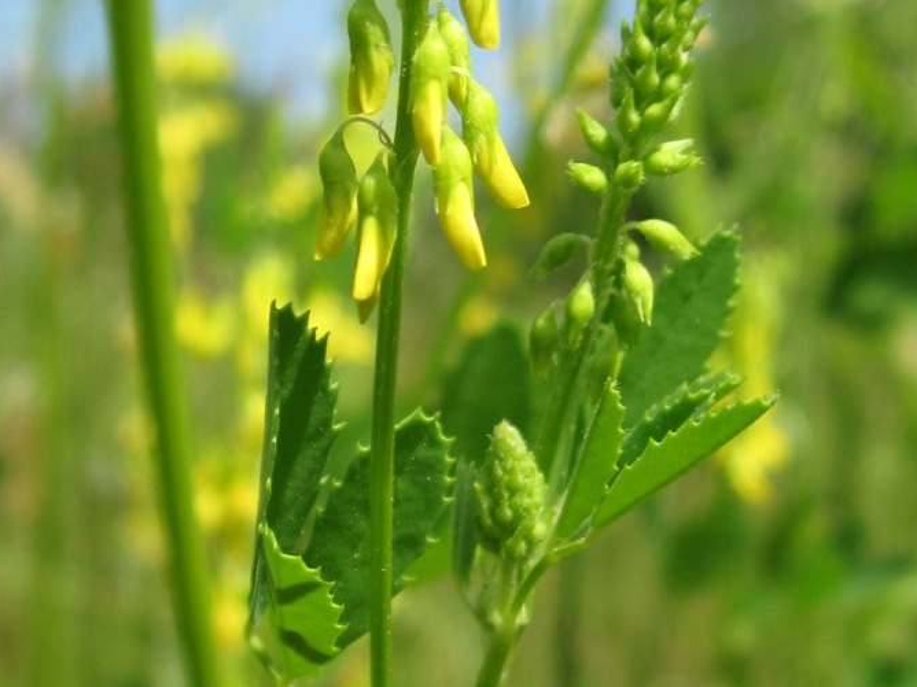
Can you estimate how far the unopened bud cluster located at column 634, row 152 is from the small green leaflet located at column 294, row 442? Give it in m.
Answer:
0.025 m
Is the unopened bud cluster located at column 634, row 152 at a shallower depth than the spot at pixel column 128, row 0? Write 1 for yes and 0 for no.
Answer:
1
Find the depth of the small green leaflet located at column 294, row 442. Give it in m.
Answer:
0.128 m
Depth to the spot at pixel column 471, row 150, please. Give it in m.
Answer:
0.124 m
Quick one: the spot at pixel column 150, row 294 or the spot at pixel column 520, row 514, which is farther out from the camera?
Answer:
the spot at pixel column 150, row 294
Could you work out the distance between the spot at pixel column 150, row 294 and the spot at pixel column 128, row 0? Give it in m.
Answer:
0.020 m
